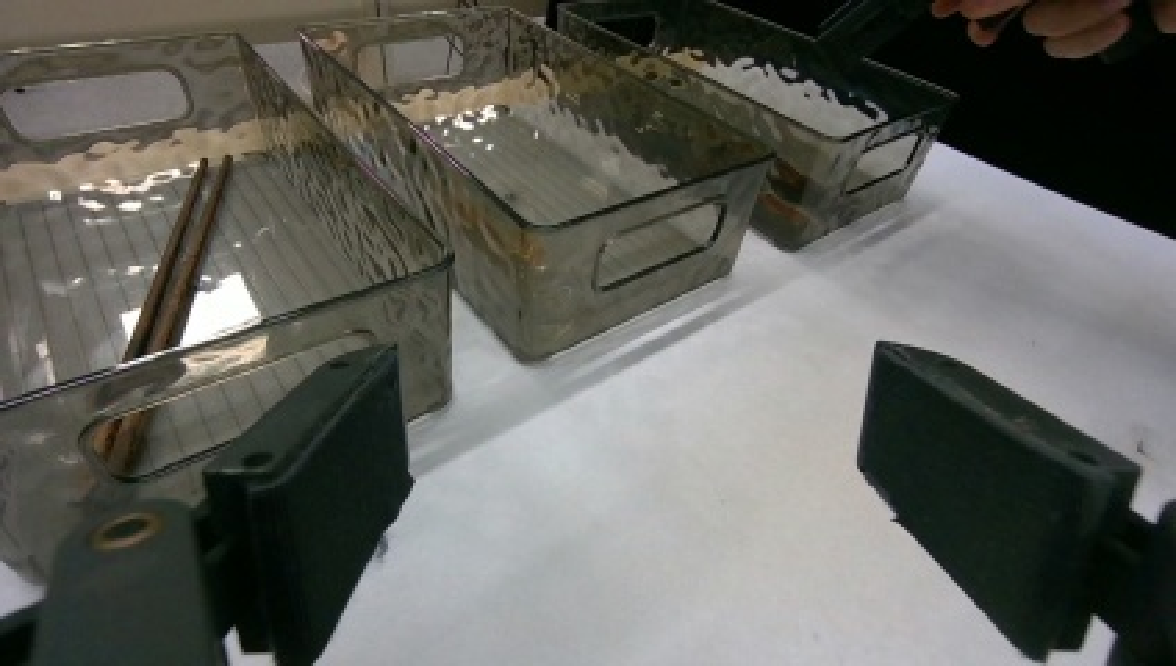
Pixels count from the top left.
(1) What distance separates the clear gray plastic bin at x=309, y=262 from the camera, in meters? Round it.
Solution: 0.32 m
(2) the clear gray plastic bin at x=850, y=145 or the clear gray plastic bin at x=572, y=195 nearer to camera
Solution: the clear gray plastic bin at x=850, y=145
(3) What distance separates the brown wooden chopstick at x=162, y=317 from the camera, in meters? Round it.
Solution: 0.27 m
